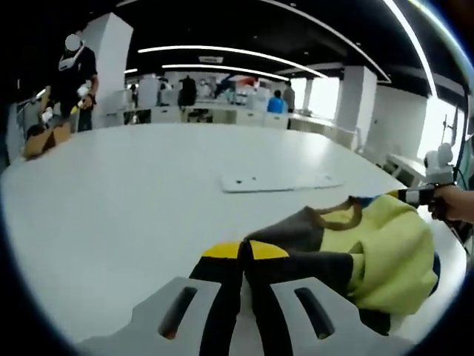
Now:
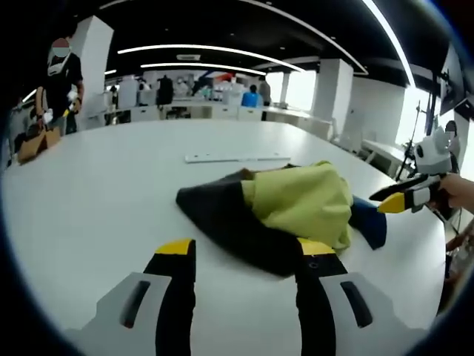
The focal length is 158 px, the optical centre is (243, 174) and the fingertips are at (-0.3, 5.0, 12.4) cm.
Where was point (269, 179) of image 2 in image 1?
[378, 252]
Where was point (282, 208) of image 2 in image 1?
[383, 285]
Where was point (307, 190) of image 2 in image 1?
[407, 258]
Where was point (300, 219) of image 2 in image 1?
[399, 296]
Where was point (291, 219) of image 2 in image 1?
[391, 298]
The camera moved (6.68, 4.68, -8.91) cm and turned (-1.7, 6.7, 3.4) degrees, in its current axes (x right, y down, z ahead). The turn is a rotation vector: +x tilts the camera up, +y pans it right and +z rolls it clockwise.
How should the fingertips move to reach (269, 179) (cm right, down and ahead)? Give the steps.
In image 1: (378, 252)
Lens distortion: too large to triangulate
Depth ~ 17.6 cm
Right of the camera = (x - centre x) * depth / focal length = (269 - 243) * 17.6 / 158 = 2.9 cm
Down from the camera = (y - centre y) * depth / focal length = (179 - 174) * 17.6 / 158 = 0.6 cm
Offset = (right, down, depth) - fingertips = (2.9, 0.6, 17.6) - (-0.3, 5.0, 12.4) = (3.2, -4.4, 5.2) cm
Between the fingers? no
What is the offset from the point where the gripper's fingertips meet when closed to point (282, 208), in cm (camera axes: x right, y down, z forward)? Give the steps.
In image 1: (383, 285)
Lens distortion: too large to triangulate
Depth ~ 16.7 cm
Right of the camera ~ 4.3 cm
Down from the camera ~ 3.8 cm
Offset = (right, down, depth) - fingertips = (4.3, 3.8, 16.7) - (-0.3, 5.0, 12.4) = (4.6, -1.2, 4.3) cm
Between the fingers? no
